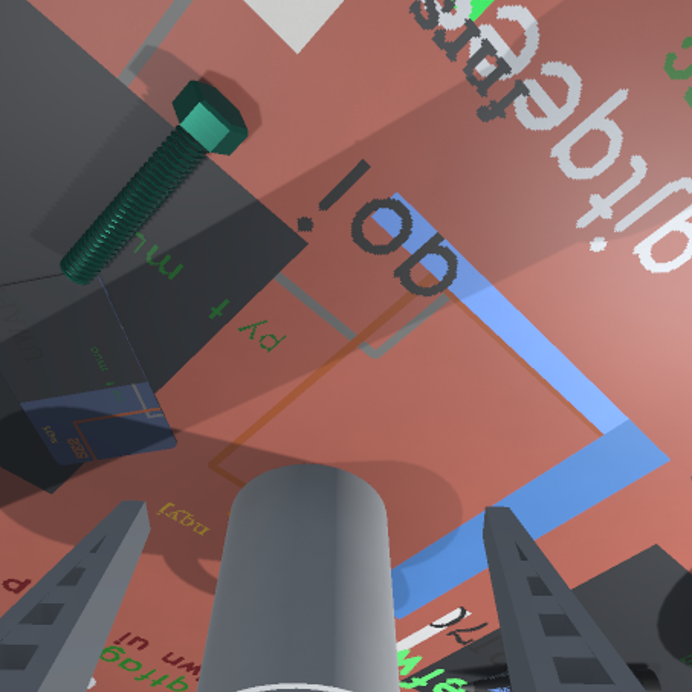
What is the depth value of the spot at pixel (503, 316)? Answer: 0.234 m
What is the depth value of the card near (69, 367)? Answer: 0.245 m
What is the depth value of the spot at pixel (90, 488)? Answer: 0.283 m
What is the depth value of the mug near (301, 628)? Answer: 0.212 m
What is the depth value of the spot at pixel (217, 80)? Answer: 0.187 m
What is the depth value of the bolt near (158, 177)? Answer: 0.190 m
